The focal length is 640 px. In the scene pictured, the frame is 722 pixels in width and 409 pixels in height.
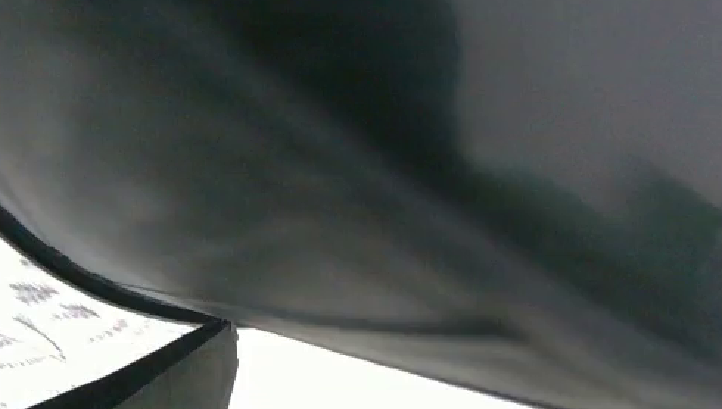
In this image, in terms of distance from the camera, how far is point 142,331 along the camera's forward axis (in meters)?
0.269

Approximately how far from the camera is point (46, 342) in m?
0.257

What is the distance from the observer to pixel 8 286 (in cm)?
25.4

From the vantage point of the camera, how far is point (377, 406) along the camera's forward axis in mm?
304

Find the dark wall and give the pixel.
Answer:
(538,116)

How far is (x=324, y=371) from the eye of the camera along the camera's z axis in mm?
295

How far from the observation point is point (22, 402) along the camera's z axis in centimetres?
25.3
